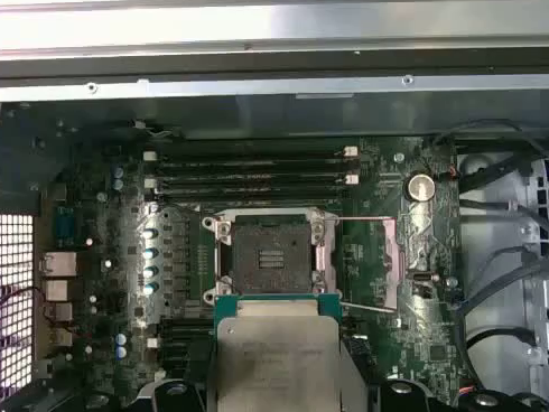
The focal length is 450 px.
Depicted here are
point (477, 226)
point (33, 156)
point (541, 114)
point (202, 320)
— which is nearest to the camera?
point (33, 156)

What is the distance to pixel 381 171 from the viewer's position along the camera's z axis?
0.343 m

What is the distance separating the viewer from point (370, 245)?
1.118 ft

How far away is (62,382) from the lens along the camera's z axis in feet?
1.032

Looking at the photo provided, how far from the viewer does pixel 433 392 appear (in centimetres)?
33.9

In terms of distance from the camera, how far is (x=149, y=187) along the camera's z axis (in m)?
0.319

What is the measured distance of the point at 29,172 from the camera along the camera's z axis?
0.837ft

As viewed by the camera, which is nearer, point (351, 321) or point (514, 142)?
point (351, 321)

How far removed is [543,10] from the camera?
364 millimetres

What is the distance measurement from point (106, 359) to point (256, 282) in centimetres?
12.6

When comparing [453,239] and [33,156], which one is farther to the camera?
[453,239]

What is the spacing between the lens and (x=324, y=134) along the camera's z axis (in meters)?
0.336

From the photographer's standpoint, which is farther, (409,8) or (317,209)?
(409,8)

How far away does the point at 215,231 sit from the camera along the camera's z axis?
33.5 centimetres

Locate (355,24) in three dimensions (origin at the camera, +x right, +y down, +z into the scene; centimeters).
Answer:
(6.8, -15.3, 36.9)

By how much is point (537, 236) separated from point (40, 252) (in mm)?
369

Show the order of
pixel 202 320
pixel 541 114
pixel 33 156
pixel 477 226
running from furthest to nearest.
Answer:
pixel 477 226 → pixel 202 320 → pixel 541 114 → pixel 33 156

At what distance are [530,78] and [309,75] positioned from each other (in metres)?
0.096

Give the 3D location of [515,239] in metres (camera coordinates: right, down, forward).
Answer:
(0.190, 0.026, 0.359)

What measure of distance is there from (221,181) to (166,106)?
90 millimetres

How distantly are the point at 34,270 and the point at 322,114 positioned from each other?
0.220 m

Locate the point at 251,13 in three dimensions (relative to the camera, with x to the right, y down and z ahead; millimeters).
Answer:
(-19, -163, 368)

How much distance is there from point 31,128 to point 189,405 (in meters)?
0.203
